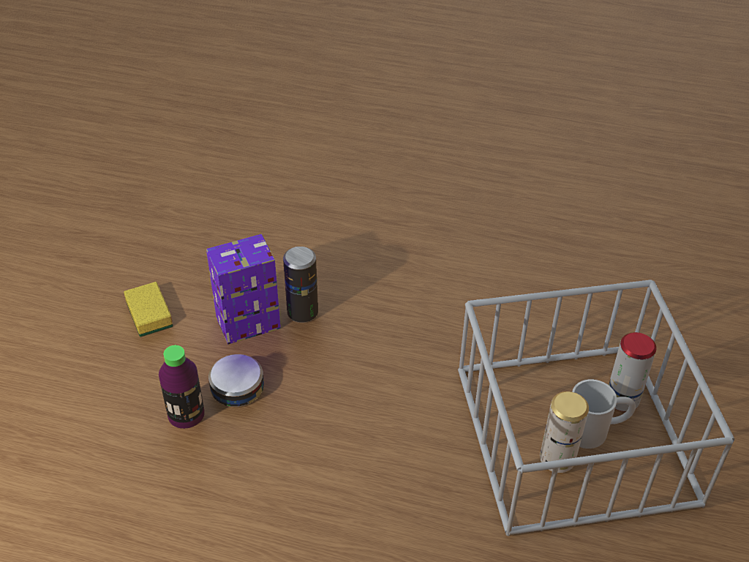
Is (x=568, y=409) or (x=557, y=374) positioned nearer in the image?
(x=568, y=409)

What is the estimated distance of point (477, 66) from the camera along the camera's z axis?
2253mm

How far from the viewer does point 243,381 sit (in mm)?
1568

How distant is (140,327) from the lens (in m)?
1.660

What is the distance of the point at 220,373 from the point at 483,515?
1.512ft

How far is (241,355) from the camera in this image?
1605 millimetres

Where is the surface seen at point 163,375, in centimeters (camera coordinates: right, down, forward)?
(-30.9, 13.9, 147.8)

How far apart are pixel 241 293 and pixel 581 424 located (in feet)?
1.853

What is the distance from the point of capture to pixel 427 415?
5.147 ft

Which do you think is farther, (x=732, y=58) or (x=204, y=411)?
(x=732, y=58)

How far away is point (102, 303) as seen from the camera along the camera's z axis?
5.677 ft

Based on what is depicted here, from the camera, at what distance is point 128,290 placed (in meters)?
1.712

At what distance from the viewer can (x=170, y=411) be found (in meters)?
1.524

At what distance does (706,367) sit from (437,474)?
495 millimetres

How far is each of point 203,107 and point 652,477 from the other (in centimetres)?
123.5

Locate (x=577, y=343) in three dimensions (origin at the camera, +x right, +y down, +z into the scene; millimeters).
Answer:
(327, 101, 1627)

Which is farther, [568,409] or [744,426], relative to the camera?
[744,426]
